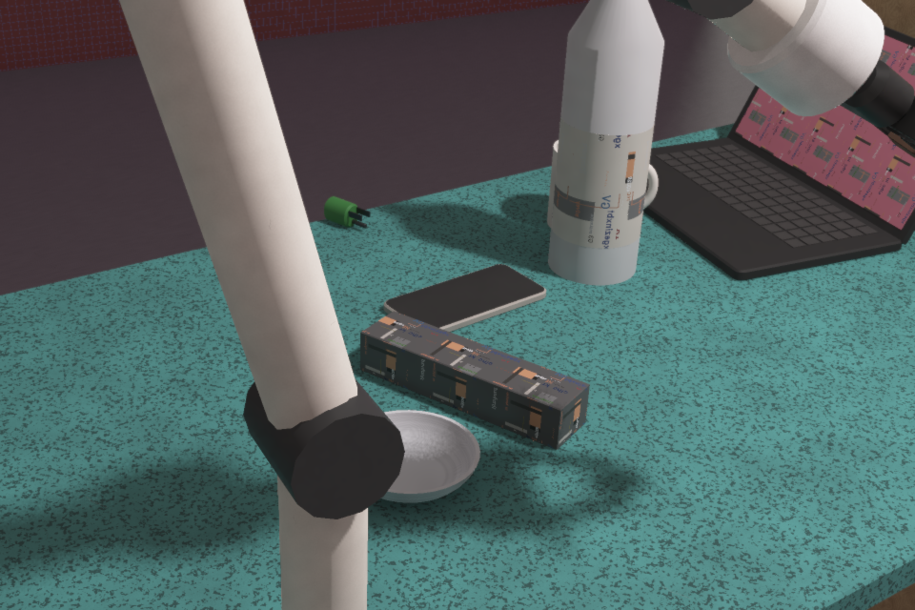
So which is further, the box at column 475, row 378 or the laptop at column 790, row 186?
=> laptop
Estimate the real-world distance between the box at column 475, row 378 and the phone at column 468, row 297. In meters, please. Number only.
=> 0.19
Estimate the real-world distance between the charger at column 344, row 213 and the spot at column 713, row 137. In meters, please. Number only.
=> 0.54
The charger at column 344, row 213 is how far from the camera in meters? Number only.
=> 1.29
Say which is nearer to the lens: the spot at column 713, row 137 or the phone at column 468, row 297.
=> phone at column 468, row 297
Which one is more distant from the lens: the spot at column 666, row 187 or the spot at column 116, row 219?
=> spot at column 116, row 219
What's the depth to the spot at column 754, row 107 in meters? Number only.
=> 1.52
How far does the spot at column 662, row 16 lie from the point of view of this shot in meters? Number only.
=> 4.74
